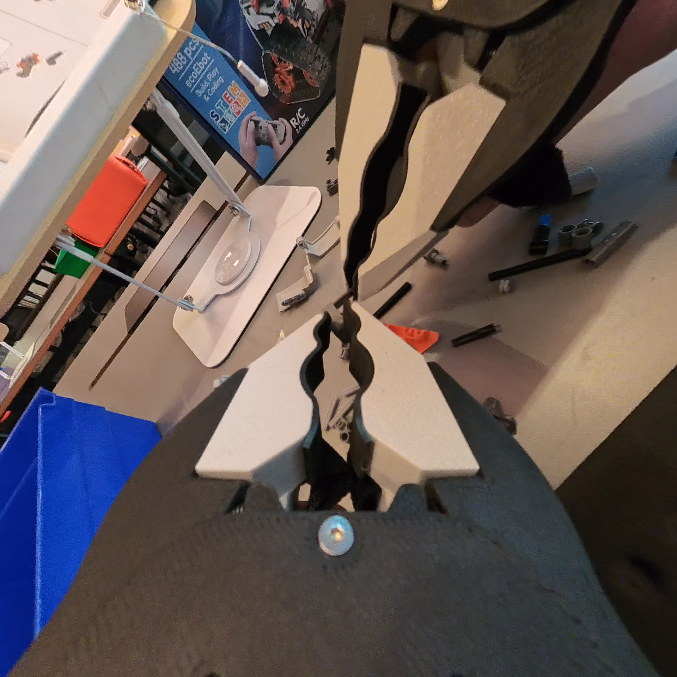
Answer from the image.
distance from camera to pixel (488, 454): 67 mm
distance from camera to pixel (608, 135): 162 mm
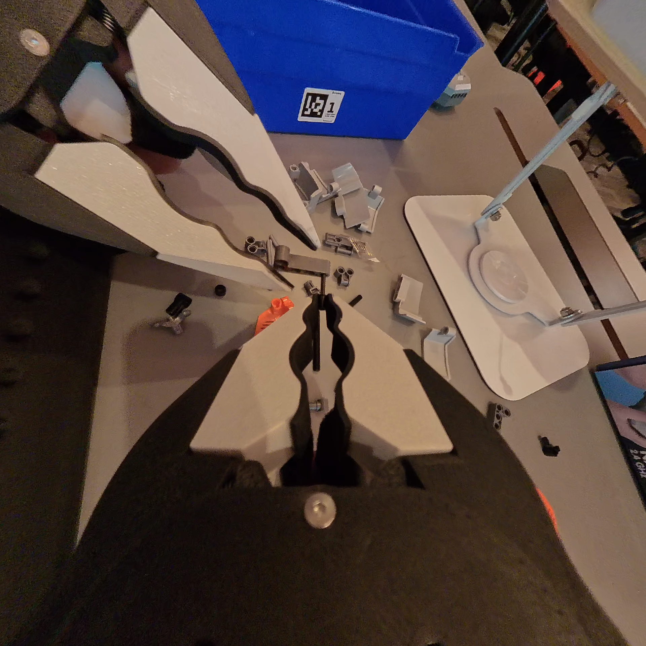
distance from camera to the smooth grey table seen at (437, 157): 347 mm
distance from camera to pixel (295, 86): 230 mm
